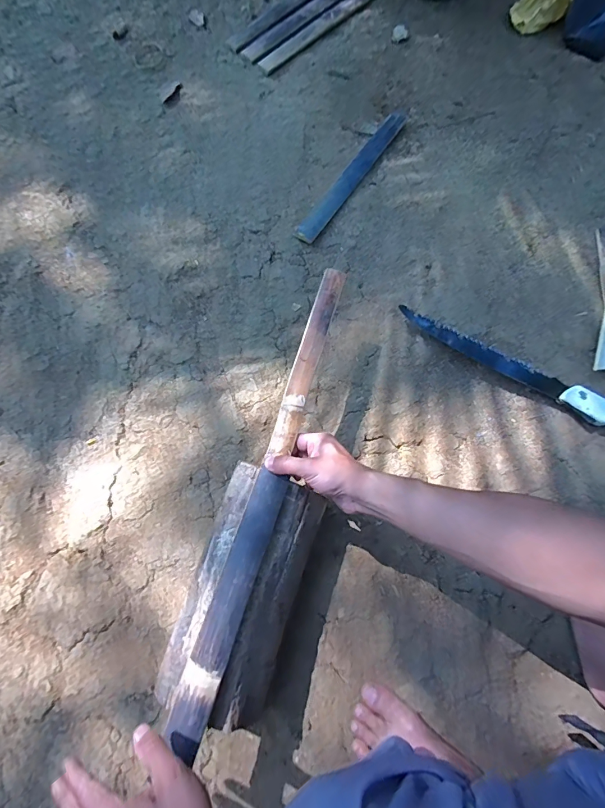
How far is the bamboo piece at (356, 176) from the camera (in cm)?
73.8
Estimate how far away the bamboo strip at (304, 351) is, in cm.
53.6
